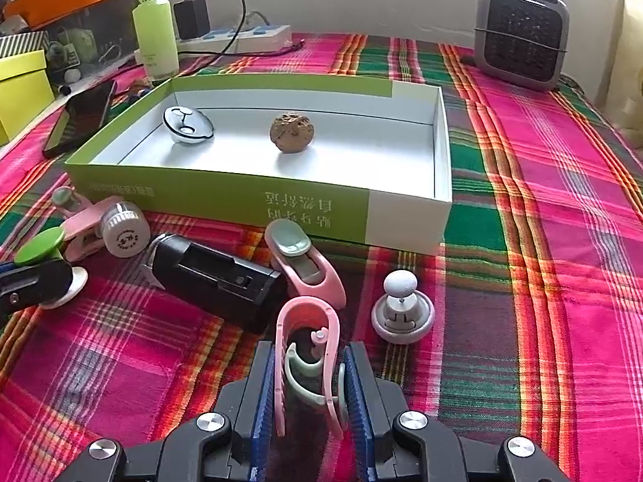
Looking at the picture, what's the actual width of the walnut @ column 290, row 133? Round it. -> 3 cm
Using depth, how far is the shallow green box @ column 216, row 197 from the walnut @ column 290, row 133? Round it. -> 8 cm
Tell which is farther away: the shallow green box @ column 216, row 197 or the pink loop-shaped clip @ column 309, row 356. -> The shallow green box
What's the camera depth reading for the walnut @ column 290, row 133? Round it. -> 23 cm
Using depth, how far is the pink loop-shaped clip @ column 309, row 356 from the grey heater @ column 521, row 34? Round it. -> 43 cm
